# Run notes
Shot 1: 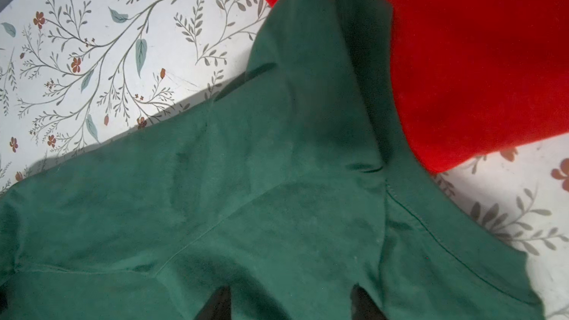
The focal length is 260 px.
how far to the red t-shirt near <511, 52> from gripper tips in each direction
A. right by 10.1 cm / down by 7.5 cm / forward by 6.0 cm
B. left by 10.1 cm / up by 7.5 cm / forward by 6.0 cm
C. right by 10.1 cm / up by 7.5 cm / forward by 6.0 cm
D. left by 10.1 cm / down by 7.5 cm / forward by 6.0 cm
C
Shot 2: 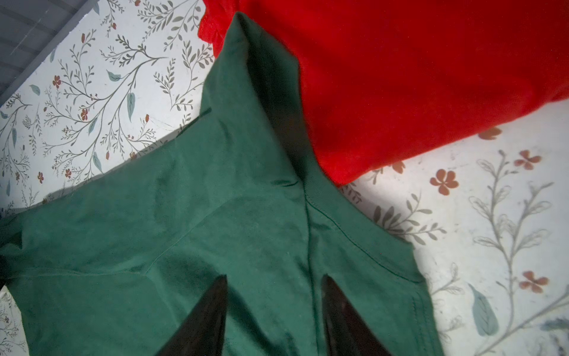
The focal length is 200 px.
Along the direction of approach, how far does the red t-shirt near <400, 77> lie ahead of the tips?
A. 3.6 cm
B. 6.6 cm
B
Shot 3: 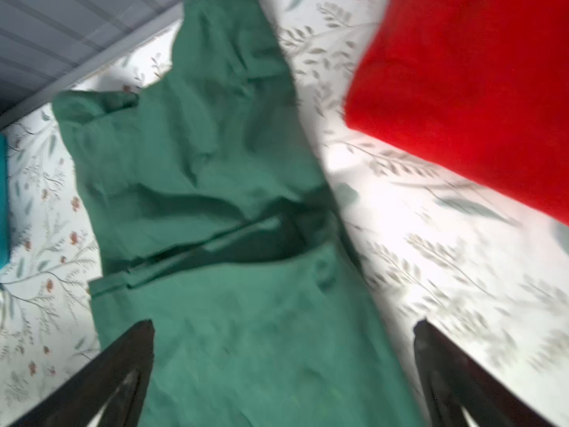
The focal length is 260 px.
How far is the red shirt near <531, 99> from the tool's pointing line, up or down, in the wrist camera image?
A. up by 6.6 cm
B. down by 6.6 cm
A
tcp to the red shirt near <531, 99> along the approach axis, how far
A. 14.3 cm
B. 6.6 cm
B
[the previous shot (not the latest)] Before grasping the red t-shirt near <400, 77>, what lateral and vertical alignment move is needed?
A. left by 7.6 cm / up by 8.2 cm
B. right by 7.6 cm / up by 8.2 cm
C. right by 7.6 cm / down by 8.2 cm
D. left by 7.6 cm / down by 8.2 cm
B
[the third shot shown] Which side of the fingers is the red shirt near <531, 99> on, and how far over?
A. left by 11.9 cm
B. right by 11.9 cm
B
